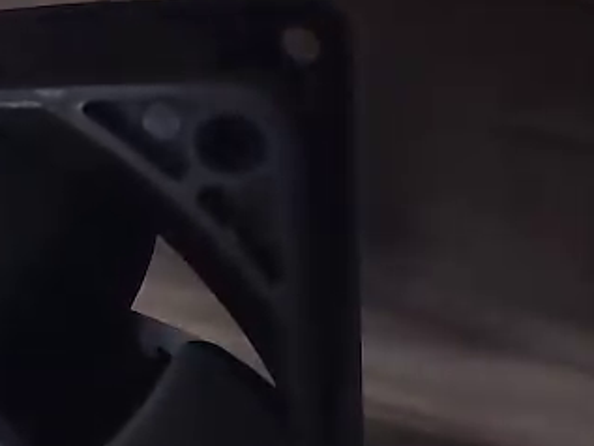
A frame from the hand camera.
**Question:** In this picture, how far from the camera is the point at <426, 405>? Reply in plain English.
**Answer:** Somewhere near 0.197 metres.

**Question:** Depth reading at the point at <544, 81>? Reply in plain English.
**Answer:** Roughly 0.180 metres.

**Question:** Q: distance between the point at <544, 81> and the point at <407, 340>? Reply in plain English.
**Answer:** That's roughly 0.056 metres.

